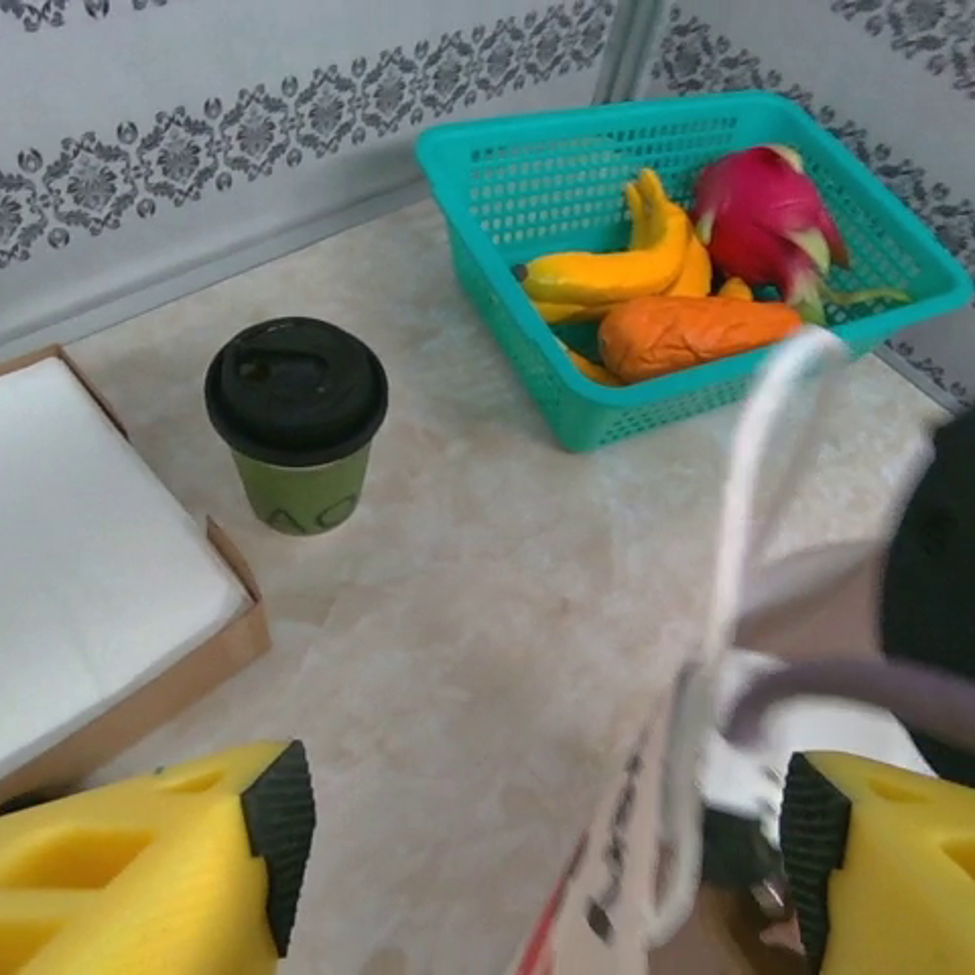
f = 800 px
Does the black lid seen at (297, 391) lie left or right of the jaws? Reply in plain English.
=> Easy: left.
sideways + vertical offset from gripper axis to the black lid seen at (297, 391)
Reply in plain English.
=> Go 122 mm left and 53 mm down.
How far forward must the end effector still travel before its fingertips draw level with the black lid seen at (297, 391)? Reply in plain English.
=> 299 mm forward.
